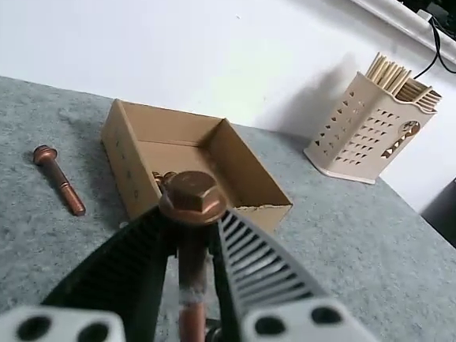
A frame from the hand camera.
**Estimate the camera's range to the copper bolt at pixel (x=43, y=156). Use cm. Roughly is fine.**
31 cm.

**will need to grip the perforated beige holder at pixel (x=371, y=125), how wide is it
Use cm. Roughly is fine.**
13 cm.

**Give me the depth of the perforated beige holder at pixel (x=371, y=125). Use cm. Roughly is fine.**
54 cm.

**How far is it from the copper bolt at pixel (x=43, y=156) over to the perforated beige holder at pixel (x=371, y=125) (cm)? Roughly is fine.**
45 cm.

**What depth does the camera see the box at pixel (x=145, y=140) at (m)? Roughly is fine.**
0.41 m.

